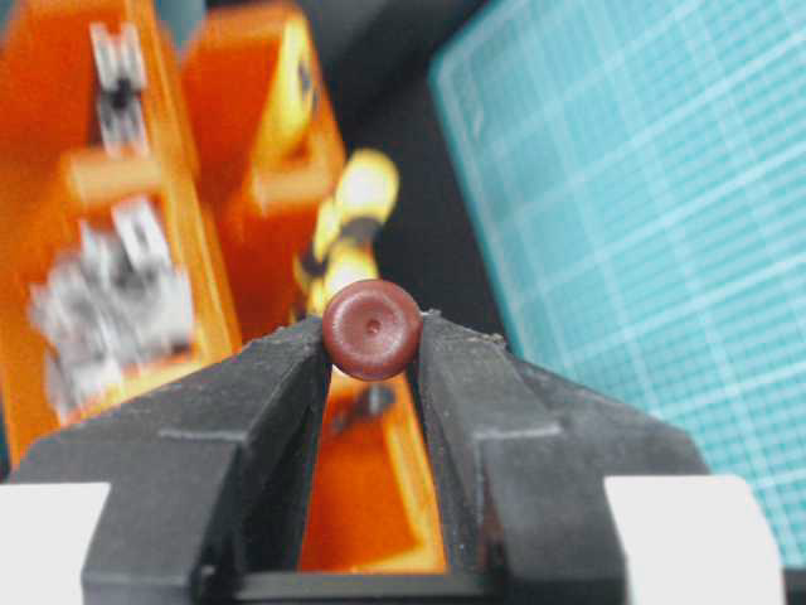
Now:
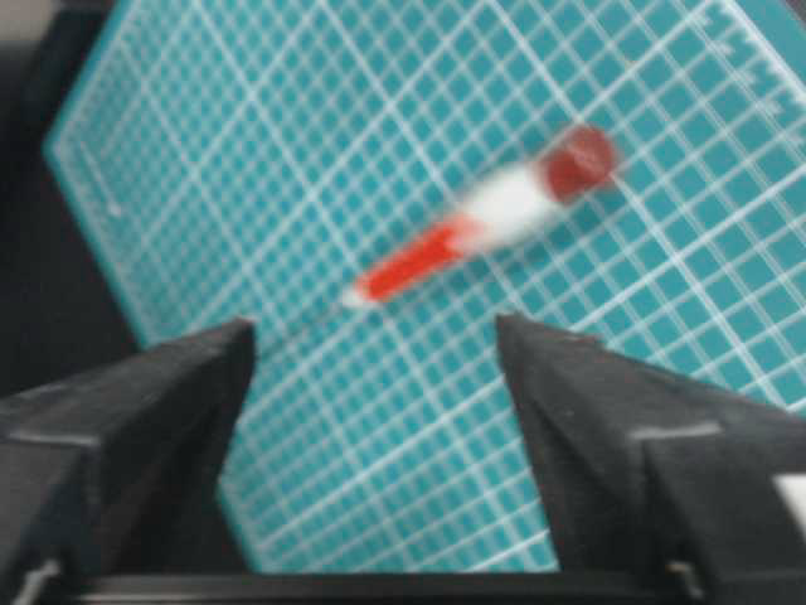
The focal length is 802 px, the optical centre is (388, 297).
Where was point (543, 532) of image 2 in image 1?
[752, 385]
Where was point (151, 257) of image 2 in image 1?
[501, 160]
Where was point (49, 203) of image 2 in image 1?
[422, 106]
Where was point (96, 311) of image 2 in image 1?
[441, 189]
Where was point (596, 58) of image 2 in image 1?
out of view
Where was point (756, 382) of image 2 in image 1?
out of view
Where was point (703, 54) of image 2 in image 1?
out of view
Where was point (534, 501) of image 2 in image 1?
[752, 364]
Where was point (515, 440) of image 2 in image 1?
[750, 324]
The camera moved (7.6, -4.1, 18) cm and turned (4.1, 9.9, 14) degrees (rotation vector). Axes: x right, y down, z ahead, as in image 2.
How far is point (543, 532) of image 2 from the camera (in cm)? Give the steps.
In image 1: (752, 385)
Lens distortion: small
With the camera's turn undone = (752, 385) rotated by (-4.1, -9.9, -14) degrees = (615, 366)
Shift in y = 366 - 532 = -166 px
Pixels from centre = 366 - 297 = 69 px
Depth = (focal length × move down - pixels from centre × move ahead) / shift = (802 × (-4.1) - 69 × 18) / (-166) = (-3288.2 - 1242) / (-166) = -4530.2 / (-166) = 27.3 cm
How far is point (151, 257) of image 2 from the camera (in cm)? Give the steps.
In image 1: (501, 160)
Lens distortion: small
With the camera's turn undone = (501, 160) rotated by (-4.1, -9.9, -14) degrees = (334, 213)
Shift in x = 334 - 151 = 183 px
Pixels from centre = 334 - 388 = -54 px
Depth = (focal length × move right - pixels from centre × move ahead) / shift = (802 × 7.6 - (-54) × 18) / 183 = (6095.2 - (-972)) / 183 = 7067.2 / 183 = 38.6 cm
